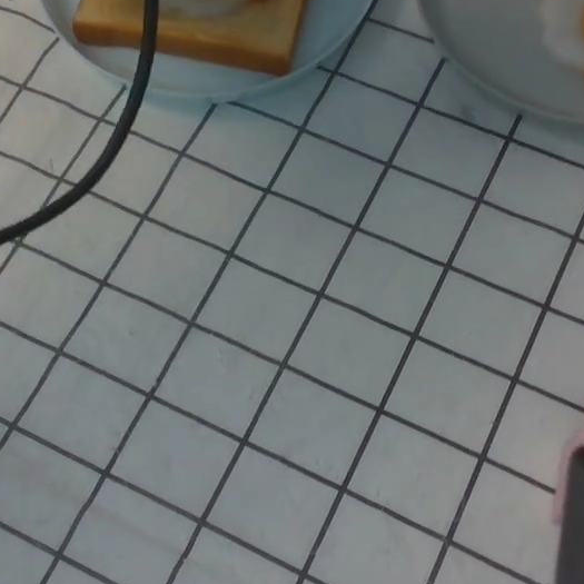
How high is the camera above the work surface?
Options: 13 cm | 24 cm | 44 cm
44 cm

